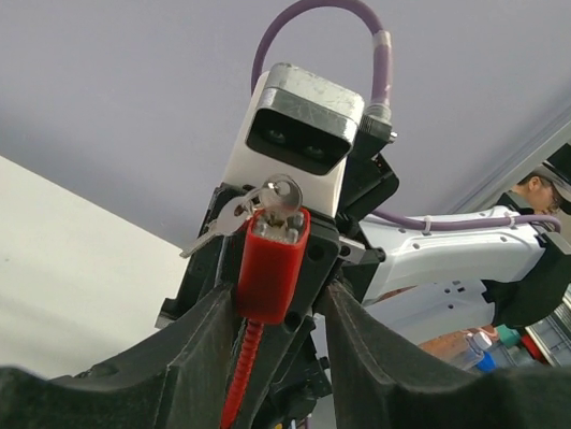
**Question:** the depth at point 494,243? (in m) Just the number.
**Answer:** 0.375

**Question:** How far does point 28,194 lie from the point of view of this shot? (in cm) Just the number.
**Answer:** 55.7

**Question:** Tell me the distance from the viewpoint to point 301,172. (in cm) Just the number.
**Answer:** 19.6

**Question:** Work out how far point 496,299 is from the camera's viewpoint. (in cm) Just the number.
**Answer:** 42.6

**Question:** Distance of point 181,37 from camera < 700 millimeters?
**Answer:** yes

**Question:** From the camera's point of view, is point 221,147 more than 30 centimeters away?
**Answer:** yes

